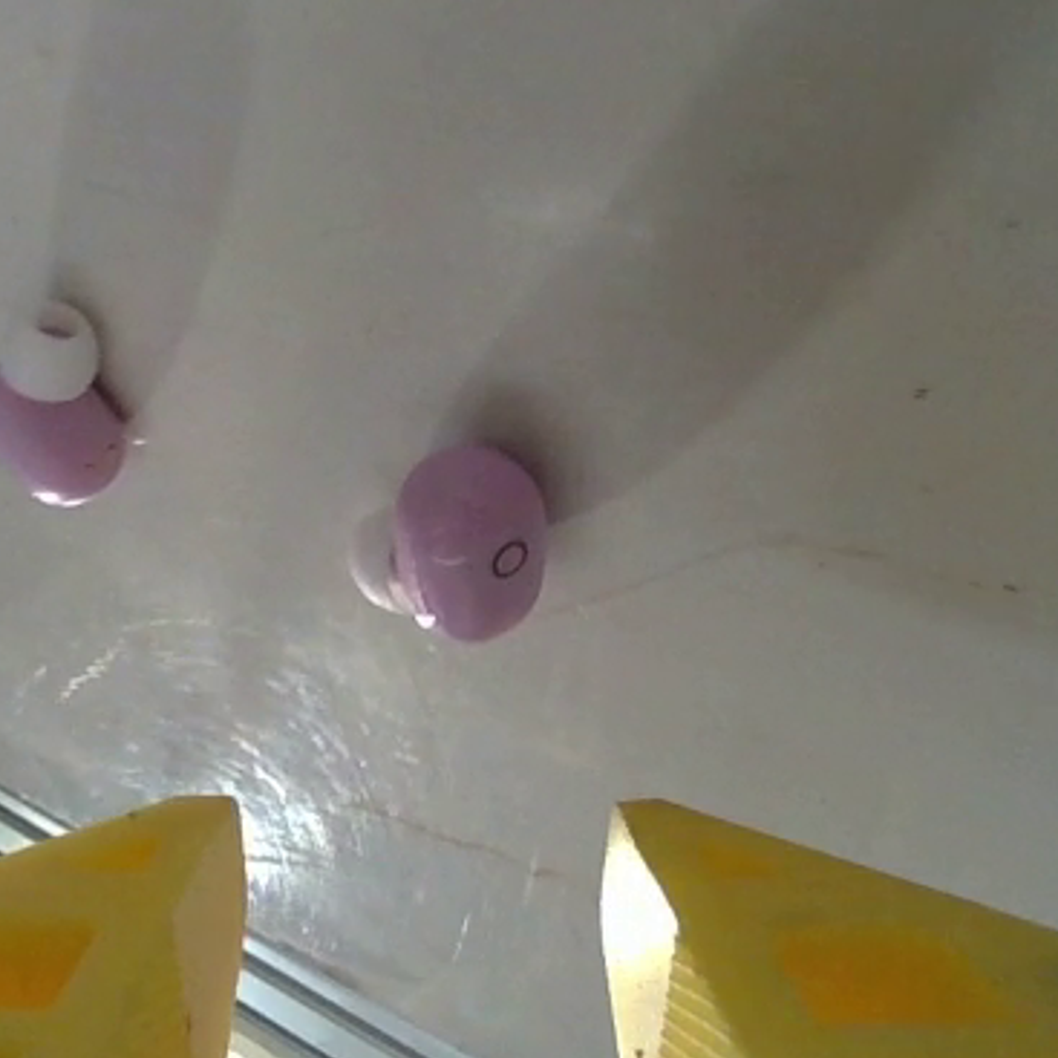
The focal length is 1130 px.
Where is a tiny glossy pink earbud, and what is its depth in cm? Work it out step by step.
Position in the image: (47, 419)
Edge pixels: (6, 342), (112, 482)
Apparent size = √((112 − 6)² + (482 − 342)²) = 176 px
True size ≈ 2.2 cm
Distance = focal length × true size / apparent size = 1130 × 2.2 / 176 = 14.1 cm
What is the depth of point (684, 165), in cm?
8.9
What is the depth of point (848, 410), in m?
0.093
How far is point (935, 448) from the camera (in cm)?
9.0
